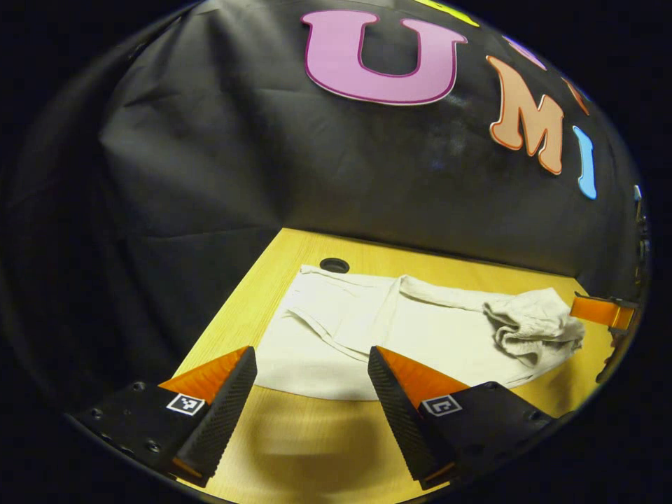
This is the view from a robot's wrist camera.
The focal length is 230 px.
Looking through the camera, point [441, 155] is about 20.3 cm away.
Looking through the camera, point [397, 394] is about 8.2 cm away.
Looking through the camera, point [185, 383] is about 7.1 cm away.
